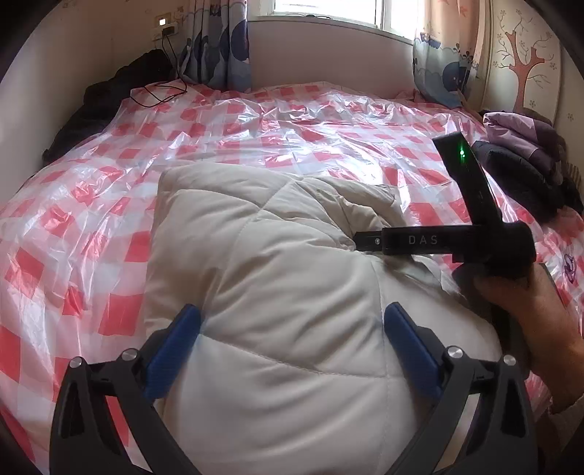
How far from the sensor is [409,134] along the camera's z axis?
595 mm

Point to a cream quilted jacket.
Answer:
[277,292]

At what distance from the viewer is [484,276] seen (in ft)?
0.450

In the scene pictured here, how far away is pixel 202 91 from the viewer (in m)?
0.676

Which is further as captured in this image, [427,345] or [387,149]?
[387,149]

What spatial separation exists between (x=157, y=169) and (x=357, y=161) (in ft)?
1.478

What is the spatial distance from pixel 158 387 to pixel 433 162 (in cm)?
63.8

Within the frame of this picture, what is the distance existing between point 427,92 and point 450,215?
1.026 meters

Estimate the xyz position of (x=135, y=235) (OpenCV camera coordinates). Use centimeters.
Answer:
(-24.0, -1.3, 28.1)

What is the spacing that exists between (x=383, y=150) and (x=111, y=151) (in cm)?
72.0

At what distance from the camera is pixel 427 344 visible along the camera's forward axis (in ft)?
0.241

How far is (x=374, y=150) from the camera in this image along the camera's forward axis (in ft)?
1.570

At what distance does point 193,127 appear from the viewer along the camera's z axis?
0.558m

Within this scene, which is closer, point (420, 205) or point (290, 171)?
point (420, 205)

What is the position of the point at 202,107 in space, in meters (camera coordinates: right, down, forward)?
(-0.301, -0.458, 0.605)

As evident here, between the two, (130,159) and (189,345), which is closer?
(189,345)

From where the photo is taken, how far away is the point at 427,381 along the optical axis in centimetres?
6.2

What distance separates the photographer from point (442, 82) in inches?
31.21
